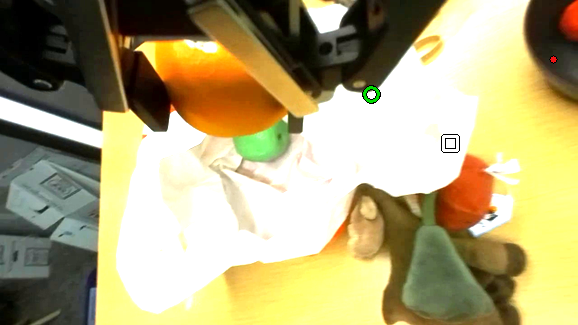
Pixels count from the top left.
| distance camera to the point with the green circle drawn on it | 272 mm. |
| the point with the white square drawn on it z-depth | 261 mm. |
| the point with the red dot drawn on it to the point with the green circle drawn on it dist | 238 mm. |
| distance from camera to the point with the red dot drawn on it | 356 mm. |
